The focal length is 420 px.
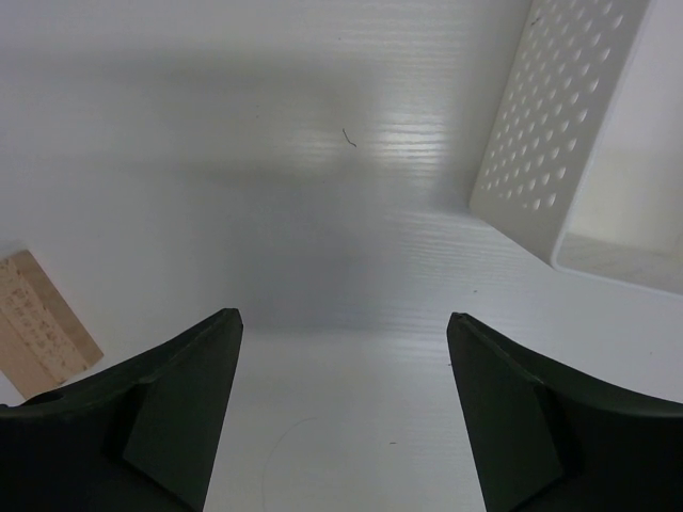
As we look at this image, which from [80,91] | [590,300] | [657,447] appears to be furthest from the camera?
[590,300]

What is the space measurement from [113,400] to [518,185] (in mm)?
152

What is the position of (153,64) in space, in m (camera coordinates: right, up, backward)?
(-0.097, 0.097, -0.206)

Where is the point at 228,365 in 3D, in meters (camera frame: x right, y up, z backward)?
(-0.039, -0.034, -0.137)

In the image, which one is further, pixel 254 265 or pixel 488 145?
pixel 254 265

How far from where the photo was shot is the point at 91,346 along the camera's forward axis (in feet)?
0.813

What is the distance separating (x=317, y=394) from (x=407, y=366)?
5.8cm

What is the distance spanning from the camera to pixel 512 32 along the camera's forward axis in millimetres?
200

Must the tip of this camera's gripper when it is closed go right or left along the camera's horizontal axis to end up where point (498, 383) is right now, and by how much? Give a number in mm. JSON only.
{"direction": "right", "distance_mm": 39}

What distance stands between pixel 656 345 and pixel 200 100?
0.293 metres

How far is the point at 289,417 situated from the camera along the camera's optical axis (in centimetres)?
26.5

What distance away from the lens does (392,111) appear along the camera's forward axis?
0.212 meters

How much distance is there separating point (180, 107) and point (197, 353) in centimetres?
15.2

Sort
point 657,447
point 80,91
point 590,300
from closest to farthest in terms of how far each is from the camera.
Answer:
point 657,447 < point 80,91 < point 590,300

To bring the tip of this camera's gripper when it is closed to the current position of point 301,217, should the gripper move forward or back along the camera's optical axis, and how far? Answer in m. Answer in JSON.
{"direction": "forward", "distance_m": 0.079}

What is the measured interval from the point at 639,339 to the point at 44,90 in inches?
13.99

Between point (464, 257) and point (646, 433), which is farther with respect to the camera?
point (464, 257)

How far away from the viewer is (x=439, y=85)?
0.208m

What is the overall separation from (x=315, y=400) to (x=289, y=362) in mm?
31

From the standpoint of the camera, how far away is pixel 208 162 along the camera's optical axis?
22.0cm

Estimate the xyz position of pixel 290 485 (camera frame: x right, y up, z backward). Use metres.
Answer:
(-0.039, -0.151, -0.280)

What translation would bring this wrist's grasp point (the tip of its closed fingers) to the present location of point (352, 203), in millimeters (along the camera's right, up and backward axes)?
(5, 53, -77)

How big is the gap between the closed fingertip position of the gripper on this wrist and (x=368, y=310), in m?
0.096

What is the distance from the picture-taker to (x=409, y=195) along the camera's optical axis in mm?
224

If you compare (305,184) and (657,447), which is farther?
(305,184)

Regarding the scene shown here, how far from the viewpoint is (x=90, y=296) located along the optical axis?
0.793ft

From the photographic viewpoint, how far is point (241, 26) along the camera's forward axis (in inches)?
7.89
